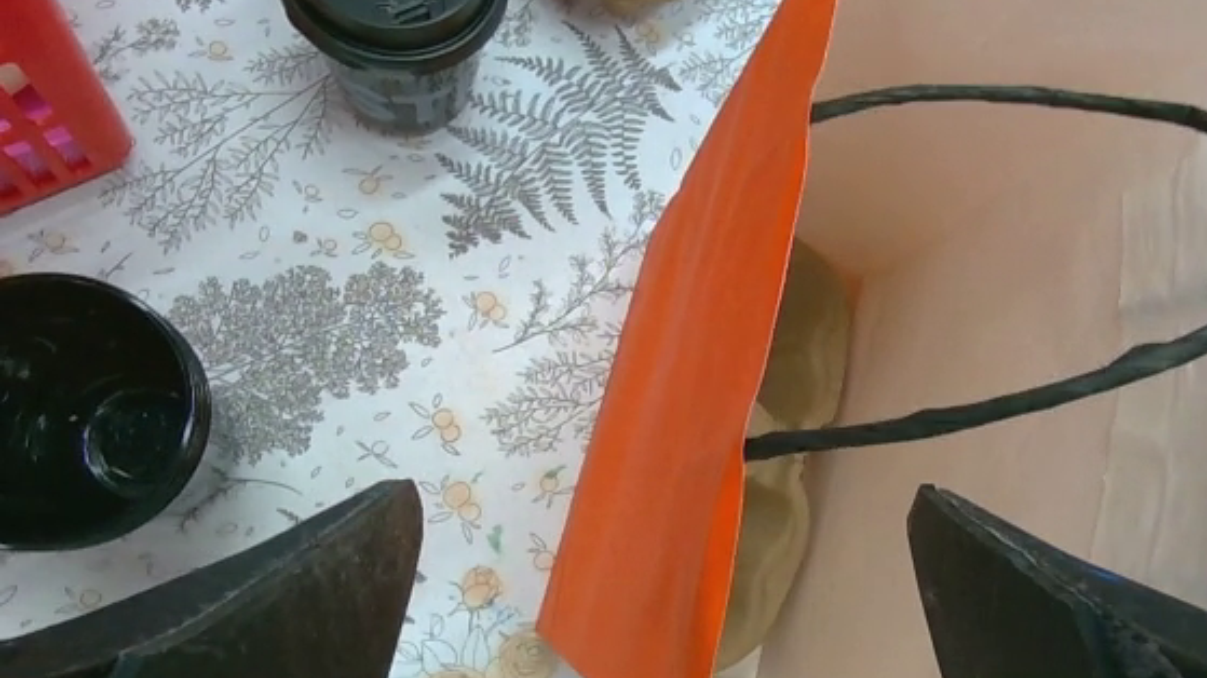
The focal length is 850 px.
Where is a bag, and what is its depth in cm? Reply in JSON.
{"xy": [1020, 249], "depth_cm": 29.8}
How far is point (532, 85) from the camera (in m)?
0.439
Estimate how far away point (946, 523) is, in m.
0.134
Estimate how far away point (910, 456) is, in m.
0.320
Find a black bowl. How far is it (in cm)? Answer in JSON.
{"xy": [102, 385], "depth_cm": 34.1}
